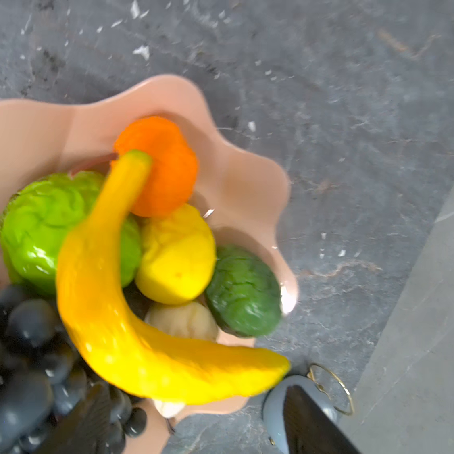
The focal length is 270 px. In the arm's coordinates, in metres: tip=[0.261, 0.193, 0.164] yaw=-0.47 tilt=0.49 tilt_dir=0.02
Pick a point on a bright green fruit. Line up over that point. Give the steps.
Bright green fruit: pixel (46, 226)
Spot straight below the gripper: (156, 328)
Offset right in the picture ≈ -0.044 m
Offset up in the picture ≈ 0.048 m
Picture right, in the arm's axes = (cos(yaw), sin(yaw)) = (cos(-0.47), sin(-0.47)) = (0.892, -0.453)
Picture up, in the arm's axes = (-sin(yaw), cos(yaw)) = (0.453, 0.892)
Move = offset right * picture right + offset up * picture up = -0.044 * (0.892, -0.453) + 0.048 * (0.453, 0.892) = (-0.018, 0.063) m
Target = tip + move = (0.261, 0.193) + (-0.018, 0.063) = (0.243, 0.256) m
Length of the move = sqrt((-0.018)^2 + 0.063^2) = 0.066 m
Lined up to begin with (within 0.02 m)? 0.066 >= 0.02, so no
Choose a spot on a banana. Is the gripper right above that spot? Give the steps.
Banana: pixel (122, 313)
Spot straight below the gripper: (156, 328)
Offset right in the picture ≈ -0.017 m
Offset up in the picture ≈ 0.014 m
Picture right, in the arm's axes = (cos(yaw), sin(yaw)) = (cos(-0.47), sin(-0.47)) = (0.892, -0.453)
Picture up, in the arm's axes = (-sin(yaw), cos(yaw)) = (0.453, 0.892)
Move = offset right * picture right + offset up * picture up = -0.017 * (0.892, -0.453) + 0.014 * (0.453, 0.892) = (-0.009, 0.020) m
Target = tip + move = (0.261, 0.193) + (-0.009, 0.020) = (0.252, 0.213) m
Length of the move = sqrt((-0.009)^2 + 0.020^2) = 0.022 m
Lined up (within 0.02 m)? 0.022 >= 0.02, so no
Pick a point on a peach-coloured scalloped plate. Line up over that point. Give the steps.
Peach-coloured scalloped plate: pixel (8, 130)
Spot straight below the gripper: (156, 328)
Offset right in the picture ≈ -0.056 m
Offset up in the picture ≈ 0.090 m
Picture right, in the arm's axes = (cos(yaw), sin(yaw)) = (cos(-0.47), sin(-0.47)) = (0.892, -0.453)
Picture up, in the arm's axes = (-sin(yaw), cos(yaw)) = (0.453, 0.892)
Move = offset right * picture right + offset up * picture up = -0.056 * (0.892, -0.453) + 0.090 * (0.453, 0.892) = (-0.009, 0.106) m
Target = tip + move = (0.261, 0.193) + (-0.009, 0.106) = (0.252, 0.299) m
Length of the move = sqrt((-0.009)^2 + 0.106^2) = 0.106 m
Lined up to begin with (within 0.02 m)? 0.106 >= 0.02, so no
